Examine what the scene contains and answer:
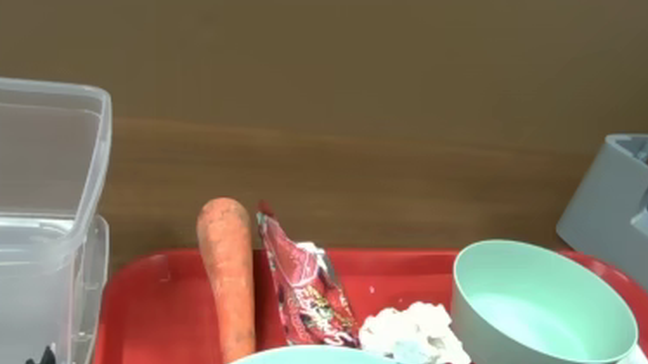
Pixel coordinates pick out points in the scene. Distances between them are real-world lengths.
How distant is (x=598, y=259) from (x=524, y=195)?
126 millimetres

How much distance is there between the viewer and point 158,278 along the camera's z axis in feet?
1.211

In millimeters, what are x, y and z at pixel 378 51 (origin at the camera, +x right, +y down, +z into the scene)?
(60, -141, 617)

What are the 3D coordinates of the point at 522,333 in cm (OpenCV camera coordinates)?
(14.1, 10.8, 39.2)

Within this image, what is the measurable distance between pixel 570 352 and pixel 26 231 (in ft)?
1.258

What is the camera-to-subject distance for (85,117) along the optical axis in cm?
37.1

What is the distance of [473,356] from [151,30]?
422 millimetres

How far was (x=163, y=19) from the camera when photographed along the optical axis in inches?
21.77

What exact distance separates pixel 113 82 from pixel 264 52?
0.154m

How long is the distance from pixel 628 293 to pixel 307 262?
0.268 meters

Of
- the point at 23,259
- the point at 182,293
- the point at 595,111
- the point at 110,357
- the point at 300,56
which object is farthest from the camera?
the point at 595,111

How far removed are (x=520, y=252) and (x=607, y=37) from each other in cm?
39.6

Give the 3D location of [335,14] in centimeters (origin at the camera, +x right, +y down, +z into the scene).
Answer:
(1.2, -17.1, 58.6)

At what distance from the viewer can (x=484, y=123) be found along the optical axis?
2.273 feet

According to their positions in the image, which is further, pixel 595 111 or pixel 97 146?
pixel 595 111

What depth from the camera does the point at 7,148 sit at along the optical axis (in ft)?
1.232

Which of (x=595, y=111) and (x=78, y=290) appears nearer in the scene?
(x=78, y=290)

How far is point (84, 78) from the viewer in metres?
0.563

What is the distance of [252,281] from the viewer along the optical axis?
0.350 m

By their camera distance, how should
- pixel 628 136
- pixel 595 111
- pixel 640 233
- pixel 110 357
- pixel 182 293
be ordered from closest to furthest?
pixel 110 357
pixel 182 293
pixel 640 233
pixel 628 136
pixel 595 111

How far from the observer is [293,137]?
0.620 metres

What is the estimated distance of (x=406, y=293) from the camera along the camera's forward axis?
1.336 feet

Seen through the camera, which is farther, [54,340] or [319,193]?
[319,193]
